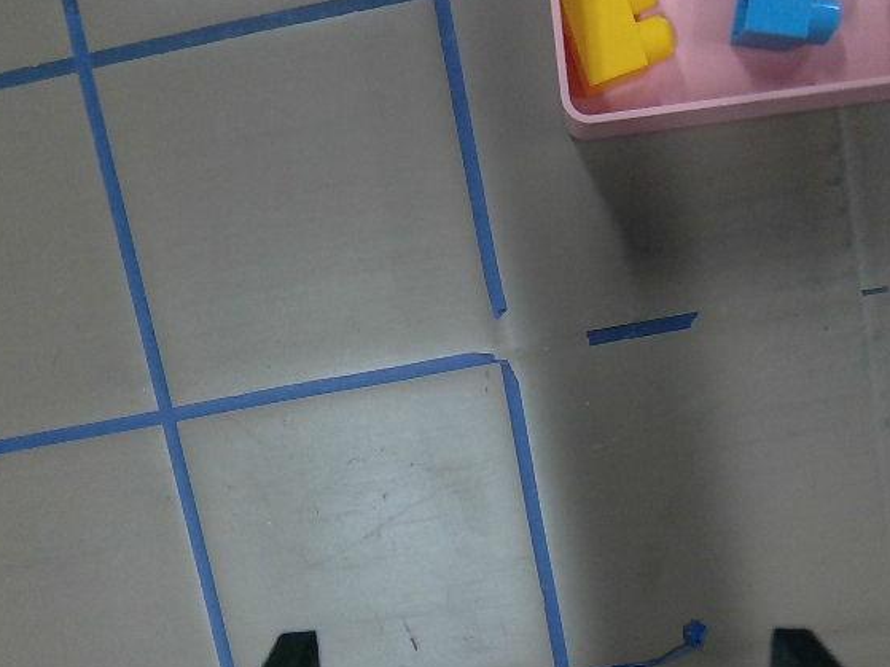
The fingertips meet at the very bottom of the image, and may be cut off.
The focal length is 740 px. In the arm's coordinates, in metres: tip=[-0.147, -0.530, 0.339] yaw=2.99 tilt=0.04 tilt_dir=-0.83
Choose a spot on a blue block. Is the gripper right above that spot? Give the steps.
Blue block: pixel (776, 19)
Where the gripper would land: (529, 413)
Gap right in the image: about 0.148 m
Gap up in the image: about 0.236 m
Image right, in the arm's axes = (cos(yaw), sin(yaw)) = (cos(2.99), sin(2.99)) = (-0.989, 0.151)
Image up, in the arm's axes = (-sin(yaw), cos(yaw)) = (-0.151, -0.989)
Move = gap right * image right + gap up * image up = 0.148 * (-0.989, 0.151) + 0.236 * (-0.151, -0.989) = (-0.182, -0.211) m
Target = tip + move = (-0.147, -0.530) + (-0.182, -0.211) = (-0.329, -0.741) m
Length of the move = sqrt((-0.182)^2 + (-0.211)^2) = 0.279 m
Lined up (within 0.02 m)? 0.279 >= 0.02, so no
